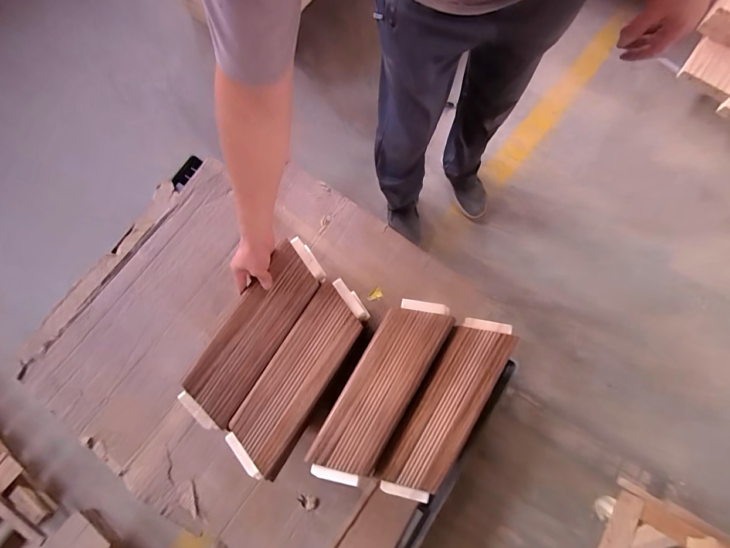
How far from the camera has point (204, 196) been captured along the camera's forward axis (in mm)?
1111

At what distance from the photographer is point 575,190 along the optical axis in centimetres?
129.0

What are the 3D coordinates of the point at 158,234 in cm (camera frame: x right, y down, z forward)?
(-67.2, -12.9, 110.6)

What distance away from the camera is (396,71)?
599 mm

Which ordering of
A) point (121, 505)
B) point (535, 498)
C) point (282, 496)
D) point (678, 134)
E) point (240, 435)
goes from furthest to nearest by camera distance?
point (678, 134)
point (121, 505)
point (535, 498)
point (282, 496)
point (240, 435)

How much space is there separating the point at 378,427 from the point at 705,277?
1396 millimetres

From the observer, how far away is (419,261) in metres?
1.042

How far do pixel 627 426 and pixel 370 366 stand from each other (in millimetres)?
989

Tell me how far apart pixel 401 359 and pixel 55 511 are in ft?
4.314

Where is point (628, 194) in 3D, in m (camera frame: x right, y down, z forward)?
(1.000, -0.301, 1.286)

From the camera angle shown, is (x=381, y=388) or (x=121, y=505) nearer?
(x=381, y=388)

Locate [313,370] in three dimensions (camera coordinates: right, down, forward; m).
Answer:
(-0.100, 0.189, 0.665)

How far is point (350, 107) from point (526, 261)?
91.4 cm

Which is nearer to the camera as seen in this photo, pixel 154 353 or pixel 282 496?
pixel 282 496

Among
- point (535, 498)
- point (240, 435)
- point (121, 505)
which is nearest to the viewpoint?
point (240, 435)

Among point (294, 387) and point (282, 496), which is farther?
point (282, 496)

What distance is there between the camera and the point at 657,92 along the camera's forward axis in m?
1.339

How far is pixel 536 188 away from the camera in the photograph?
1286 millimetres

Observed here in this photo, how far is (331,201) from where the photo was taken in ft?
3.542

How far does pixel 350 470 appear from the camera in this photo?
2.043ft

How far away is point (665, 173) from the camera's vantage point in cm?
130.4

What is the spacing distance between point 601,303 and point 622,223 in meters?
0.328

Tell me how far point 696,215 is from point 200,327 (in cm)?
184.3
